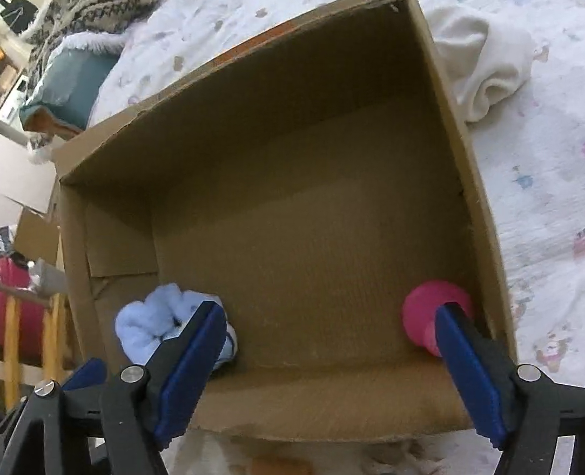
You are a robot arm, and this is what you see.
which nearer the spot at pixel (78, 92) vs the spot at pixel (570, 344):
the spot at pixel (570, 344)
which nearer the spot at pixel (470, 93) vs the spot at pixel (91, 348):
the spot at pixel (470, 93)
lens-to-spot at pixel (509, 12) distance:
21.5 cm
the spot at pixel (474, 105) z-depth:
19.7 cm
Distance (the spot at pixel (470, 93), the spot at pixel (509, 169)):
6.1 cm
